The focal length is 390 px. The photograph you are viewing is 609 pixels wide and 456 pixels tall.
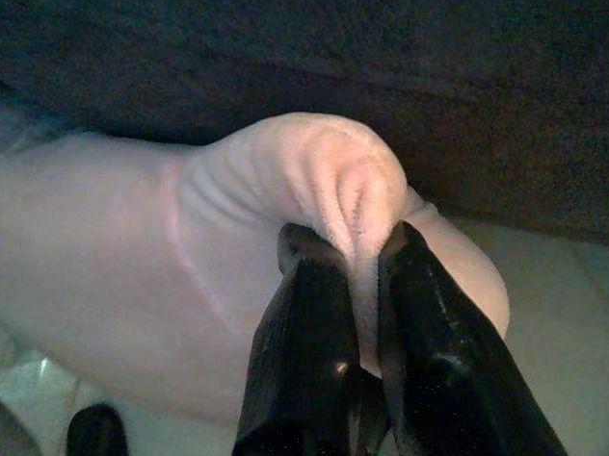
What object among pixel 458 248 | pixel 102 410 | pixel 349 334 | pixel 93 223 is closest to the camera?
pixel 349 334

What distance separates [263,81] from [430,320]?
0.086 metres

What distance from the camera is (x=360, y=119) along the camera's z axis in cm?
11.7

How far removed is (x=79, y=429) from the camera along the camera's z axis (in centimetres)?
50.3

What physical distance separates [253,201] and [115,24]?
7.0 cm

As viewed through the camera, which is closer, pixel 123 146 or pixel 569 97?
pixel 569 97

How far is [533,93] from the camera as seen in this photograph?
0.336 feet

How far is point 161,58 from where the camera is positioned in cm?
12.7

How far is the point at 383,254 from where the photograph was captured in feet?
0.254

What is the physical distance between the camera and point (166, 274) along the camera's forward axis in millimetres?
147

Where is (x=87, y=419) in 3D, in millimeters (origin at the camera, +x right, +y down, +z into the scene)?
(-280, 247, 506)

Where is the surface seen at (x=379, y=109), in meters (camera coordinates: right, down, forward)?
(0.022, -0.034, 0.112)

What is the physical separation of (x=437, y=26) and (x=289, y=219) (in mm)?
59

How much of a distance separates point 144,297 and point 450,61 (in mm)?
135

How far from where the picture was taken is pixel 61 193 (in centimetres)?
17.2

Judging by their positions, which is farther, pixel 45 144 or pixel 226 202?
pixel 45 144

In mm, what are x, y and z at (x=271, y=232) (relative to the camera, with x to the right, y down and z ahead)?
(-10, 1, 115)

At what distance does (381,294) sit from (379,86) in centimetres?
6.1

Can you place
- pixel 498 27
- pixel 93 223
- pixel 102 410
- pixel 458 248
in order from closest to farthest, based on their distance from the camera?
pixel 498 27
pixel 458 248
pixel 93 223
pixel 102 410

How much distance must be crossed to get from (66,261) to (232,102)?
0.328 ft

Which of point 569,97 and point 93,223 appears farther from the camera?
point 93,223

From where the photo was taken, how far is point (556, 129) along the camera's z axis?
0.112m

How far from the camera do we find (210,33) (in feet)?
0.359
